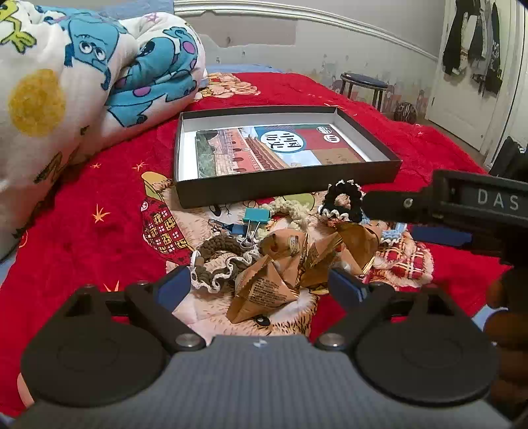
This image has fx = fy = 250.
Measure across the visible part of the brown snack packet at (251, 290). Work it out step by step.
Physical span ~ 3.8 cm
Opposite edges: (240, 274), (267, 313)
Span in pixels = sqrt((267 - 240)**2 + (313 - 274)**2) = 47 px
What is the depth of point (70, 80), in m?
0.218
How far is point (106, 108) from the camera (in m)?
0.361
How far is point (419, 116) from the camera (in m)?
2.341
